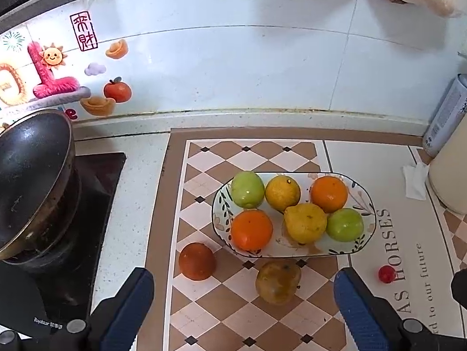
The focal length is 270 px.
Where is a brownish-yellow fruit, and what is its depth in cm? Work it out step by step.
Position in the image: (278, 281)
Edge pixels: (257, 276), (297, 287)
Apparent span = sqrt((297 - 257)**2 + (287 - 276)**2) = 41 px
True span ~ 5.6 cm
Distance = focal length * true span / apparent span = 270 * 5.6 / 41 = 36.9 cm
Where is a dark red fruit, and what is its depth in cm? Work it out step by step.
Position in the image: (197, 260)
Edge pixels: (177, 261), (216, 261)
Apparent span = 216 - 177 = 39 px
True span ~ 5.6 cm
Distance = focal length * true span / apparent span = 270 * 5.6 / 39 = 38.8 cm
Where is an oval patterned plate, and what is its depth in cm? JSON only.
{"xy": [369, 214], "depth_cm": 43.4}
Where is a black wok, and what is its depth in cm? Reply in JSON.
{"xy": [16, 192], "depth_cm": 41.1}
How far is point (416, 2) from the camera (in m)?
0.255
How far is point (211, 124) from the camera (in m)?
0.565
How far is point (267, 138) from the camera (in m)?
0.562
